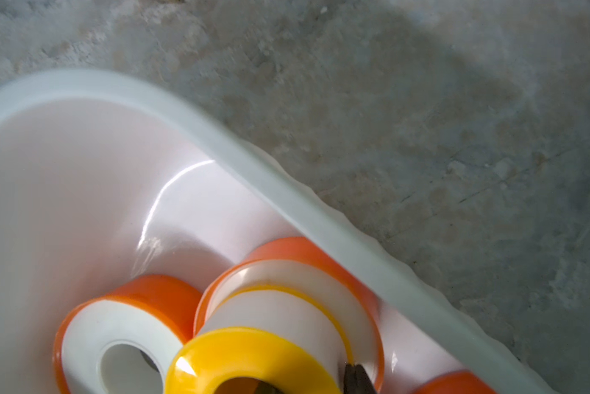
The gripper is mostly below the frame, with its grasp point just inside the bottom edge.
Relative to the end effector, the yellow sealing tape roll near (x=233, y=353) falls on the left.
